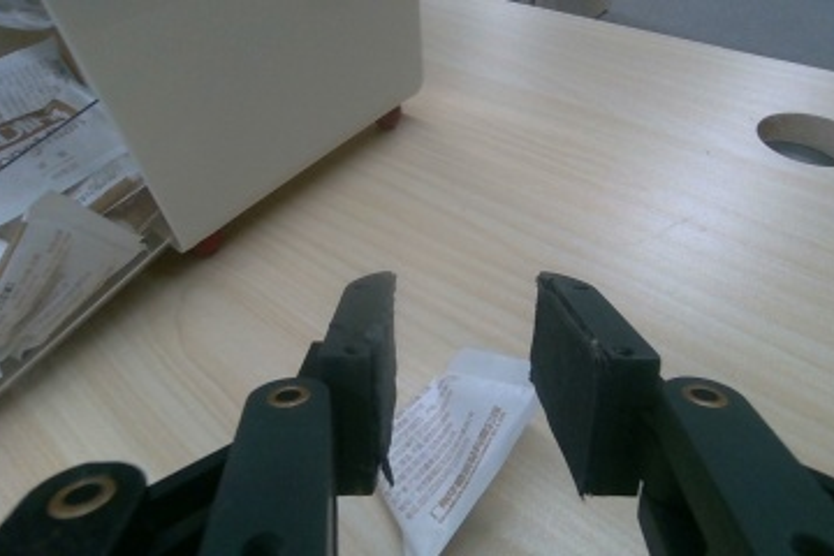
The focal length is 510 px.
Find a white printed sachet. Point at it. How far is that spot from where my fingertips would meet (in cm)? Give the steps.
Where the fingertips would meet: pixel (458, 307), depth ≈ 11.2 cm
White printed sachet: pixel (455, 432), depth ≈ 15.0 cm
Forward = object depth − fingertip depth = 15.0 − 11.2 = 3.8 cm
Right of the fingertips ≈ 0.2 cm
Down from the fingertips ≈ 4.0 cm
Straight-line distance = √(forward² + right² + down²) = √(3.8² + 0.2² + 4.0²) = 5.5 cm
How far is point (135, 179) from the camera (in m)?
0.178
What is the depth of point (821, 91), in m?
0.288
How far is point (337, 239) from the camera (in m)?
0.227
